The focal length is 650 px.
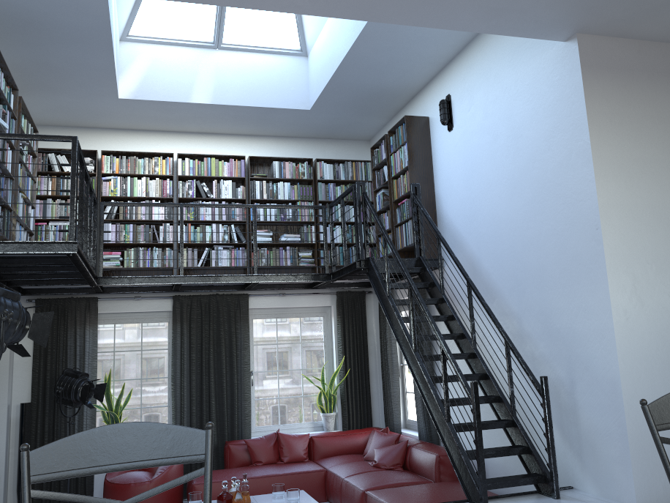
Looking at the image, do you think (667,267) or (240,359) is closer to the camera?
(667,267)

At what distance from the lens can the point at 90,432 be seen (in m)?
1.47

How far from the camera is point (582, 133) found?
4.67 metres

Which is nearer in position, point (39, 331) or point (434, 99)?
point (39, 331)

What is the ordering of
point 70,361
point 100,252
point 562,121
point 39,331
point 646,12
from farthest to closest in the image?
point 70,361 → point 100,252 → point 562,121 → point 646,12 → point 39,331

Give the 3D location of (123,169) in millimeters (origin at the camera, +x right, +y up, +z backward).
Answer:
(-2583, 1004, -7936)

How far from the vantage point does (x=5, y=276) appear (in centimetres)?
630

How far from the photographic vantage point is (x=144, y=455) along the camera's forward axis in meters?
1.48

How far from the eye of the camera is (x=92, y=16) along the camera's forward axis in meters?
5.51

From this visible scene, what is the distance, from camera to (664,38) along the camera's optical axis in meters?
4.87

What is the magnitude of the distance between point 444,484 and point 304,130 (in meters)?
4.81

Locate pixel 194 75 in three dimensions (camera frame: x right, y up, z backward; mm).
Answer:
(-1655, 2072, -7565)

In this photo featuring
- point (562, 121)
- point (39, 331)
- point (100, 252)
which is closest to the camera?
point (39, 331)

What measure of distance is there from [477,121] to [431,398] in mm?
2668

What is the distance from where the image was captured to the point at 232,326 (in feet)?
26.7

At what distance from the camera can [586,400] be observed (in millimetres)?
4692

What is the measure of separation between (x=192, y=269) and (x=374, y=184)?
2.51 meters

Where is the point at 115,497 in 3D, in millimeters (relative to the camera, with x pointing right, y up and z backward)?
(-2260, -2525, -6808)

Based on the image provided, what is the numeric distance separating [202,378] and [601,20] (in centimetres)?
584

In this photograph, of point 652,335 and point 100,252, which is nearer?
point 652,335

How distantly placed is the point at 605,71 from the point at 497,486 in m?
3.11

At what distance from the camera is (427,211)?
7.05m

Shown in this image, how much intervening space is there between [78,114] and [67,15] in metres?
2.40
